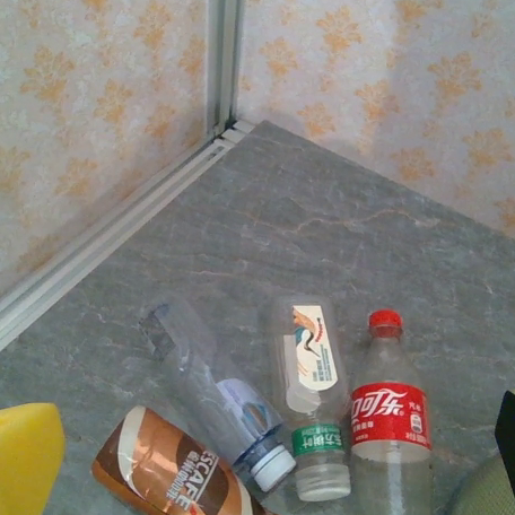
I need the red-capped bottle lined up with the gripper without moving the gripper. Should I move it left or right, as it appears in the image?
left
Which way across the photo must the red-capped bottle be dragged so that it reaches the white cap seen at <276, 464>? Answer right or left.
left
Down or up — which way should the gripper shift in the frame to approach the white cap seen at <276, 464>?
down
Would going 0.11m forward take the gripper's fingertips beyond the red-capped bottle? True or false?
false
